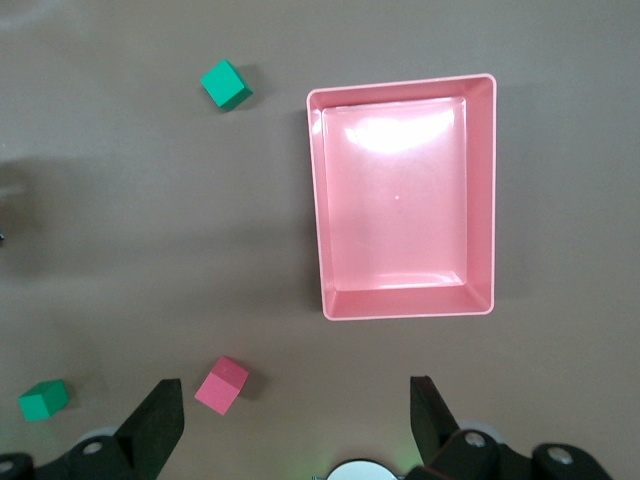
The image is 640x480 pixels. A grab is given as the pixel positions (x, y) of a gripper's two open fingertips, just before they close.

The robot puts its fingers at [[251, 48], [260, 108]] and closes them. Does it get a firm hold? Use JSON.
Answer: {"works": false, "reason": "slips"}

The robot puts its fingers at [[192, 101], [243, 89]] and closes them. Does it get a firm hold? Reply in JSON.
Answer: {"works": false, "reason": "finger_hits_object"}

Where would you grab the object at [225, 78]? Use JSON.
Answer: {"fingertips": [[211, 100], [247, 72]]}

